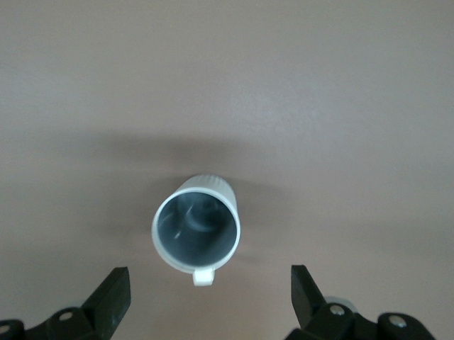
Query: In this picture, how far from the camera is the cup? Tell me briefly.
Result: About 13.4 inches from the camera.
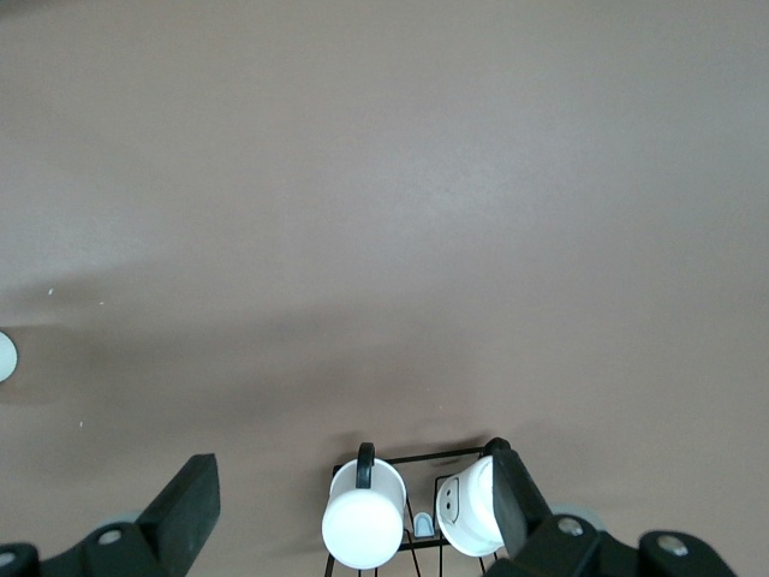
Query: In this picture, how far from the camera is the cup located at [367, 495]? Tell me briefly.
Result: About 19.5 inches from the camera.
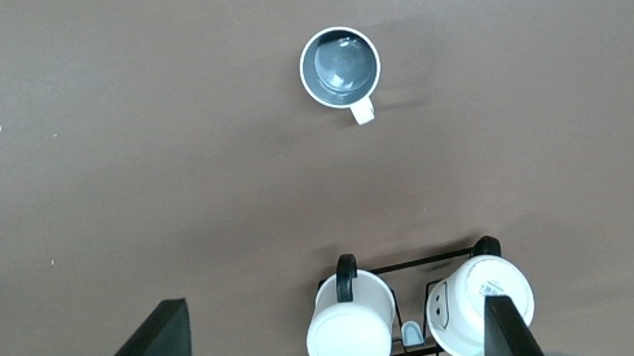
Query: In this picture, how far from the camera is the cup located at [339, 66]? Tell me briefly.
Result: About 23.1 inches from the camera.
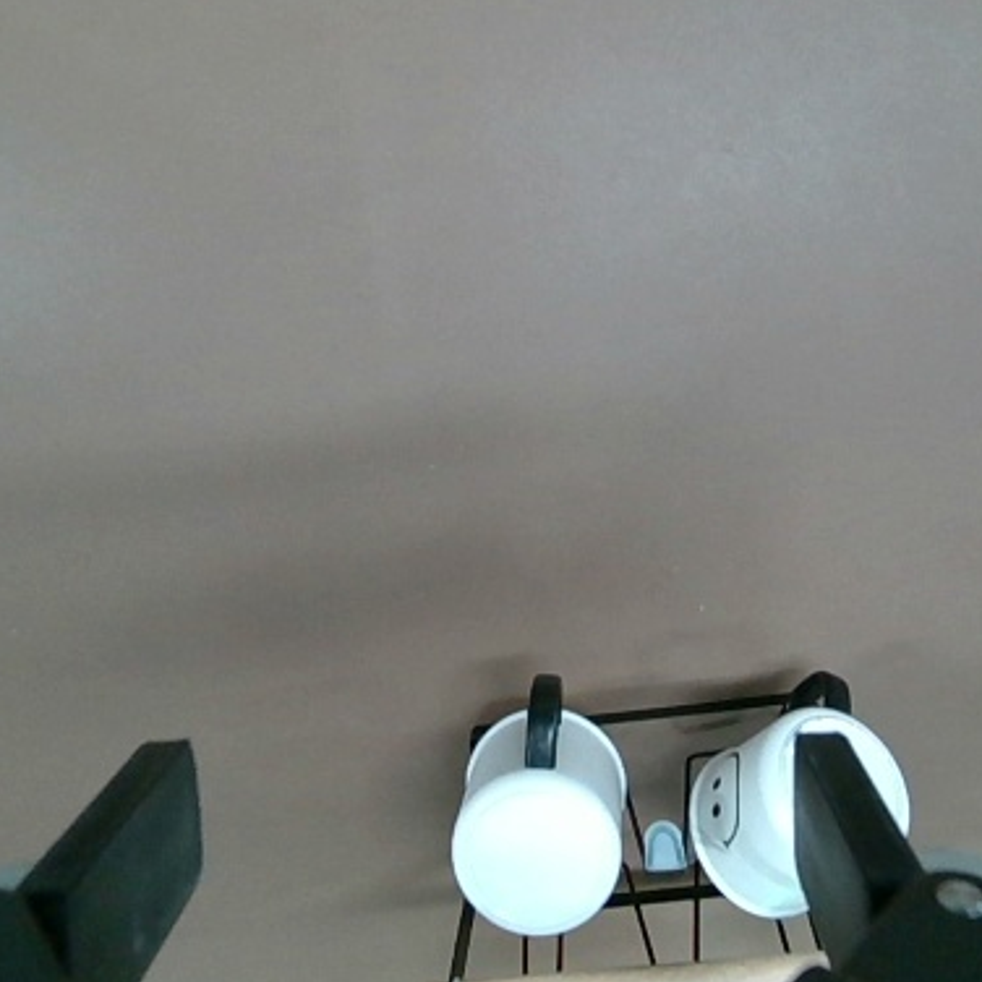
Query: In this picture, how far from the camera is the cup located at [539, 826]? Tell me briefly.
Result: About 20.2 inches from the camera.
